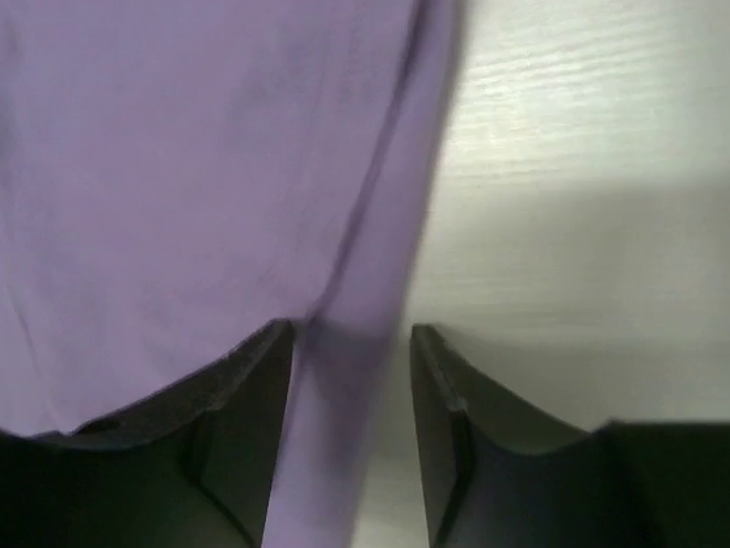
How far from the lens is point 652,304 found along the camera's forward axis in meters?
0.12

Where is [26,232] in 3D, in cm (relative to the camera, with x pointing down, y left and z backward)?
(-1.6, 13.4, -20.4)

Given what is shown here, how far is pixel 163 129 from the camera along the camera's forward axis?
17.1 centimetres

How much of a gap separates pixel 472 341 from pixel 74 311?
15.6 cm

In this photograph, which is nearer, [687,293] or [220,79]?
[687,293]

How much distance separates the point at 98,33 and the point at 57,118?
0.04 m

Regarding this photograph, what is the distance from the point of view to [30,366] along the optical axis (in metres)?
0.22

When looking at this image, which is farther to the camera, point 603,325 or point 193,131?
point 193,131

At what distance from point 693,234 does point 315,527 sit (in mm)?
148

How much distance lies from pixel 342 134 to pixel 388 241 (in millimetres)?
33

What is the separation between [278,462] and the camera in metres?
0.18

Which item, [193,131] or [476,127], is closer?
[476,127]

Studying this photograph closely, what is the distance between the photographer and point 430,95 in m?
0.13

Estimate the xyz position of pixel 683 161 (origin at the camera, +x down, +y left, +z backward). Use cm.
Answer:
(-2.6, -7.4, -11.7)

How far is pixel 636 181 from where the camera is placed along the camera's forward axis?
122mm

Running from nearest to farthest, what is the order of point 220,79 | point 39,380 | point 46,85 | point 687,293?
point 687,293, point 220,79, point 46,85, point 39,380

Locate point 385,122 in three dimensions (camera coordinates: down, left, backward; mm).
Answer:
(-41, -6, -139)

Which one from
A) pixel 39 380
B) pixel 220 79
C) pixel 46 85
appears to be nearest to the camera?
pixel 220 79

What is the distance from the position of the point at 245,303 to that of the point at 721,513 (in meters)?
0.15

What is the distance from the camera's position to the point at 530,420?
0.259ft

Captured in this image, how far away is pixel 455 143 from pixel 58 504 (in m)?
0.12

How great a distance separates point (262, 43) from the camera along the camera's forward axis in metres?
0.15

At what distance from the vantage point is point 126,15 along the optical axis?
168 millimetres
